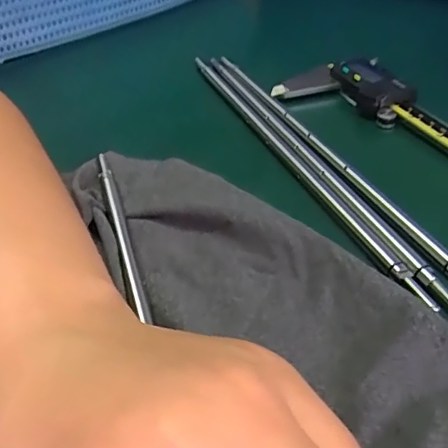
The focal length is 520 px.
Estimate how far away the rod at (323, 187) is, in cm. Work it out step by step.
Edges: (202, 61), (435, 312)
True size: about 18.9 cm
Size in the image = sqrt((435 - 202)^2 + (312 - 61)^2) = 342 px
Distance = focal length * true size / size in the image = 520 * 18.9 / 342 = 28.7 cm
